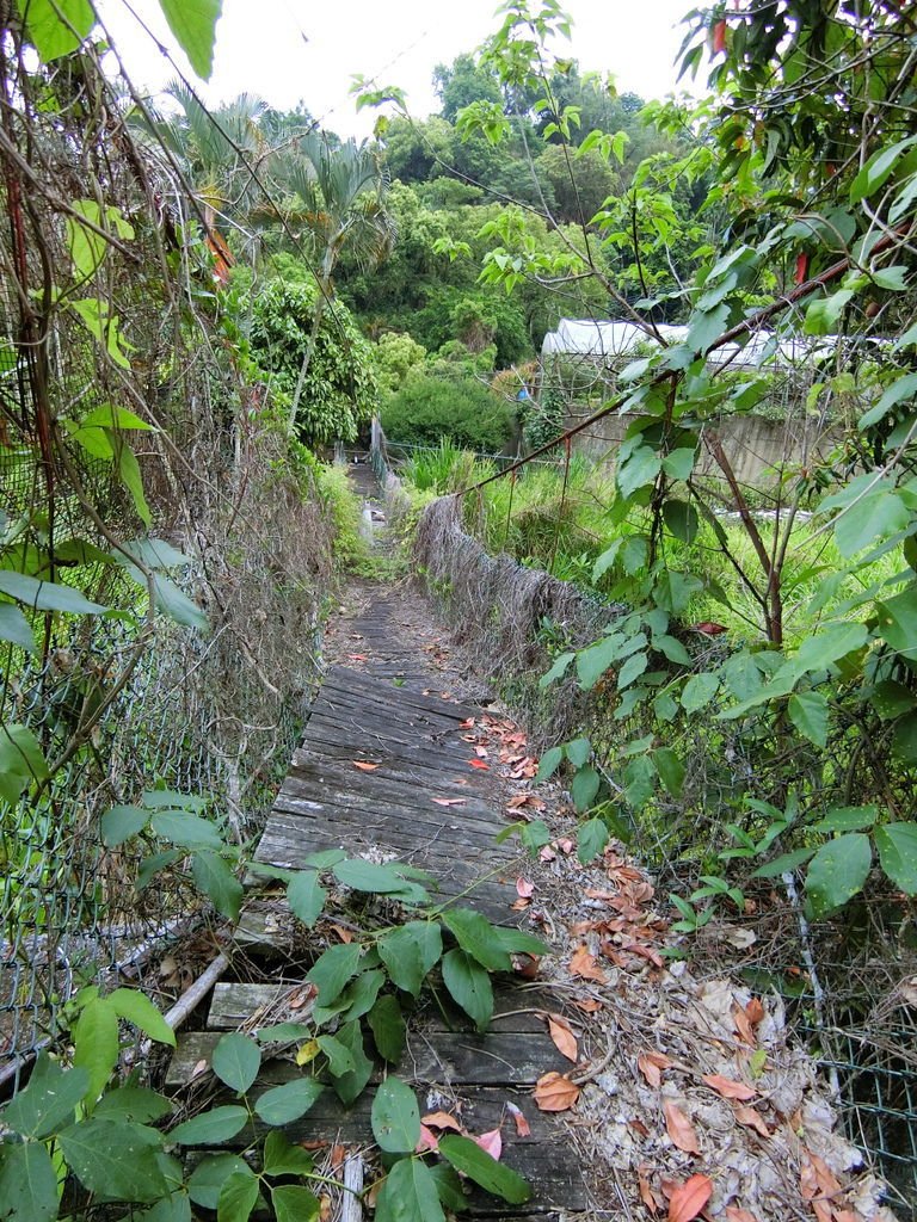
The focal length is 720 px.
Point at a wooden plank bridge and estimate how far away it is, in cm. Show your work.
Position in the image: (422, 840)
Edge pixels: (349, 624), (475, 1211)
Span in pixels = √((475 - 349)² + (1211 - 624)²) = 600 px
Real span ≈ 207.9 cm
Depth = focal length · real span / span in pixels = 720 · 207.9 / 600 = 249.5 cm
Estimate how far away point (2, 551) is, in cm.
128.4
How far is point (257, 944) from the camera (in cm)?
186.2
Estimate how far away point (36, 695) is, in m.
1.478
